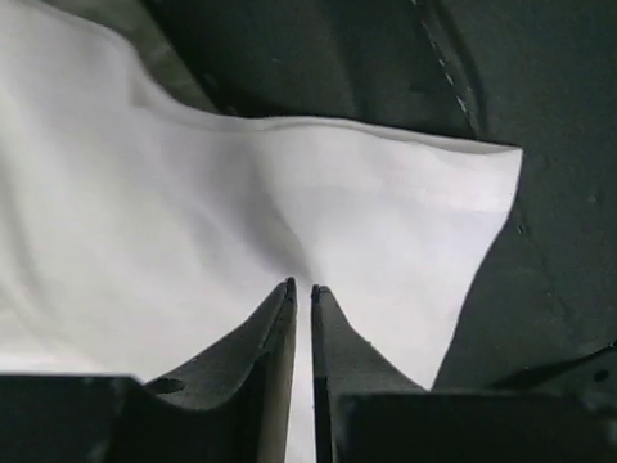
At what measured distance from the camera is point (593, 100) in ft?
0.499

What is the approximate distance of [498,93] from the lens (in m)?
0.150

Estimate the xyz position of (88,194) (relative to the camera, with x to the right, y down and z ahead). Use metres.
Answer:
(-0.065, -0.011, 0.149)

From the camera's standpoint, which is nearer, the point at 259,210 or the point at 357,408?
the point at 357,408

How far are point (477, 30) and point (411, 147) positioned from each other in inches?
1.47

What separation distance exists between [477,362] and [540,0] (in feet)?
0.425

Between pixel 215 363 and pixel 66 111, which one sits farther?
pixel 66 111

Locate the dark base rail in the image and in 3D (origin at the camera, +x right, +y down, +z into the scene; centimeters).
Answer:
(531,77), at (6.7, -4.6, 14.8)

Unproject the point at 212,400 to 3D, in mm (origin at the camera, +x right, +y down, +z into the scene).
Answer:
(-13, 22, 67)

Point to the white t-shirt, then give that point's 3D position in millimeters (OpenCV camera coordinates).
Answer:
(171, 234), at (-43, 1, 158)

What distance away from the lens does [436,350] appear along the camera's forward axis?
18.7 cm

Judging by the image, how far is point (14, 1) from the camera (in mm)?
136

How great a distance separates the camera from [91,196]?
149 mm

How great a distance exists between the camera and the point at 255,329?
0.106 m

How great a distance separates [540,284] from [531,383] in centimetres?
4.8

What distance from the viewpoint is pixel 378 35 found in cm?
14.2

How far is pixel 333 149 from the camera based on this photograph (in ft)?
0.496

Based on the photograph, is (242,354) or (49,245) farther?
(49,245)

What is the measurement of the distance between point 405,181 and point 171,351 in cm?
10.0
